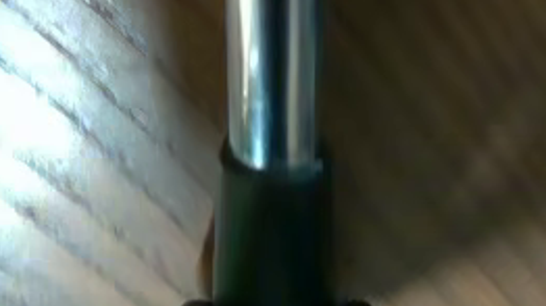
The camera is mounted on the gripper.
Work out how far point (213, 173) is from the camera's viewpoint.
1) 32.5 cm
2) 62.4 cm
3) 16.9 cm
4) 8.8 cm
4
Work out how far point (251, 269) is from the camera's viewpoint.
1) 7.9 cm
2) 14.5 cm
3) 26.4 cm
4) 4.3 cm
1
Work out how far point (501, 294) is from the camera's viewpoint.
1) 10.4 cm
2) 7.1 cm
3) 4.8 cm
1
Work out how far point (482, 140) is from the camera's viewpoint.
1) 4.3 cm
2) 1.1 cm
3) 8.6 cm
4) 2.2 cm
3
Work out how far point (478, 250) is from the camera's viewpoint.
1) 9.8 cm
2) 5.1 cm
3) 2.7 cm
1
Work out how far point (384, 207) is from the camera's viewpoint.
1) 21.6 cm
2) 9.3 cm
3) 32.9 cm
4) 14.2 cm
2
